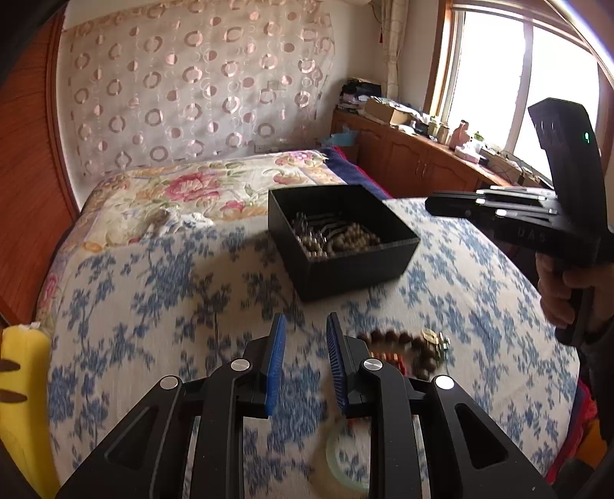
Prompt: Which one's further back, the black open box at (356, 265) or the cluttered wooden cabinet at (418, 154)?
Response: The cluttered wooden cabinet.

Prompt: Which one's further back, the point at (169, 372) or the bed at (192, 184)?
Response: The bed at (192, 184).

Prompt: Which one's further back, the point at (309, 225) or the point at (214, 149)?
Response: The point at (214, 149).

Prompt: Which one's further back, the point at (446, 174) or the point at (292, 285)?
Response: The point at (446, 174).

Prompt: Which one's further back, the point at (223, 175) or the point at (385, 272)?
Response: The point at (223, 175).

Prompt: How much is the distance from the point at (169, 372) to the point at (385, 272), in cm?
Response: 22.4 cm.

Prompt: How much is the distance from the bed at (192, 184) to the black open box at (356, 265), in cm?
Response: 102.2 cm.

